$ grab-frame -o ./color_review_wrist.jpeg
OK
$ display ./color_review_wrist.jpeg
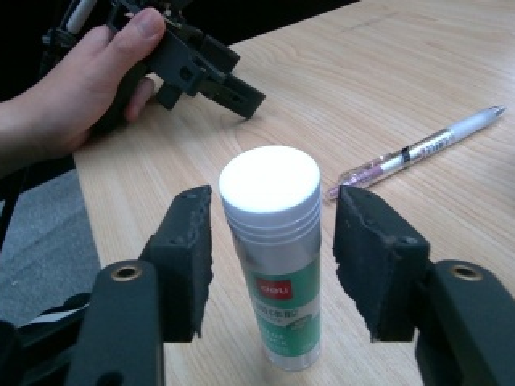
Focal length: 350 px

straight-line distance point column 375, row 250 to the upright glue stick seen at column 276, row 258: 1 inch
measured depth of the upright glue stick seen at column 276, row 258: 4 inches
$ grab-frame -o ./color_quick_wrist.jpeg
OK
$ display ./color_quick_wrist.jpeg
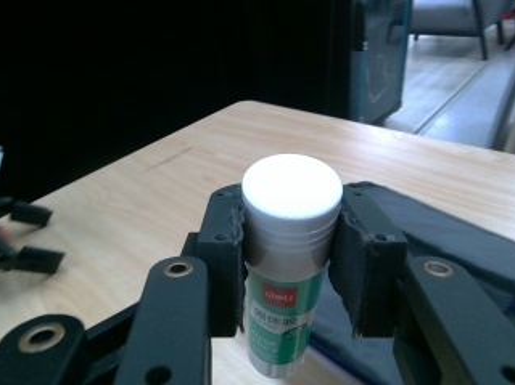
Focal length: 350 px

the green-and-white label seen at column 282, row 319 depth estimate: 4 inches
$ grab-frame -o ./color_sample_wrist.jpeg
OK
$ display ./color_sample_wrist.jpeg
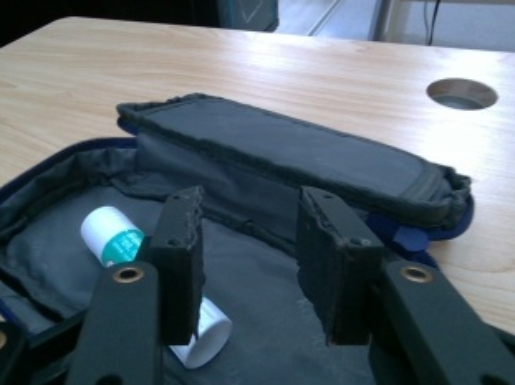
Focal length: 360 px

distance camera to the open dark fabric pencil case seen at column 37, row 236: 8 inches
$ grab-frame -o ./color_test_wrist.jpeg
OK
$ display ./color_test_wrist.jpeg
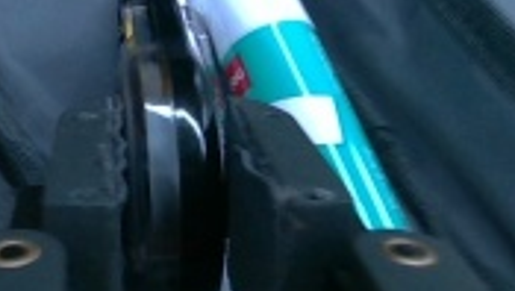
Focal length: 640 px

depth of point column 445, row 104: 7 inches
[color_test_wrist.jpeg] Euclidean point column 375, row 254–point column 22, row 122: 4 inches
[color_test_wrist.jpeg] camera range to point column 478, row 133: 6 inches
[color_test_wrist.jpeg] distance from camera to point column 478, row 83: 6 inches
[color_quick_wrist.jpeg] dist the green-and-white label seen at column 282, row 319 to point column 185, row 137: 20 inches
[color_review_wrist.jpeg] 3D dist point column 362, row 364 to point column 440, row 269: 4 inches
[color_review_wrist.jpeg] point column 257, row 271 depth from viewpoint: 4 inches
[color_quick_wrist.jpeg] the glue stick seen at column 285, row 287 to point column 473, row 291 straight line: 2 inches
